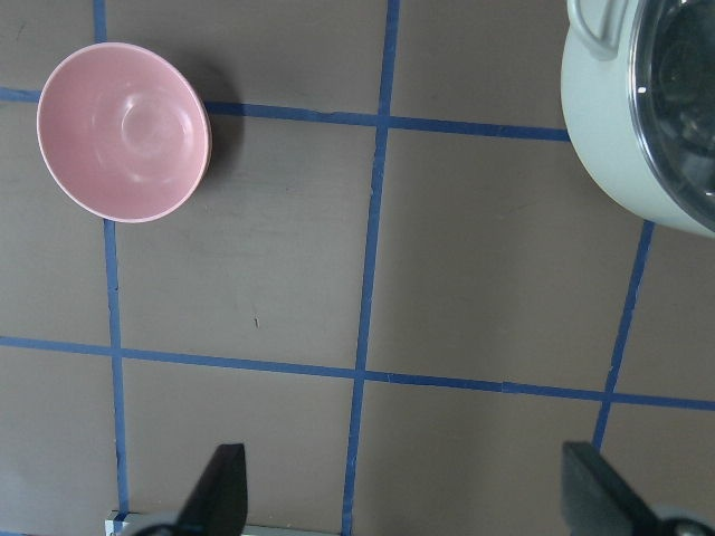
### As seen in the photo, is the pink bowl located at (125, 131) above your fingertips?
Yes.

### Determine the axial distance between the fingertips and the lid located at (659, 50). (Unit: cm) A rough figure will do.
Around 17 cm to go.

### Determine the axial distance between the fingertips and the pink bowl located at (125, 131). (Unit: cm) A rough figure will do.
Around 29 cm to go.

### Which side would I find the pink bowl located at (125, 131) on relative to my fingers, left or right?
Left, no doubt.

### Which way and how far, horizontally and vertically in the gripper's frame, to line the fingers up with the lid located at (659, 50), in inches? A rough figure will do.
The gripper should go 7 in right and 7 in up.

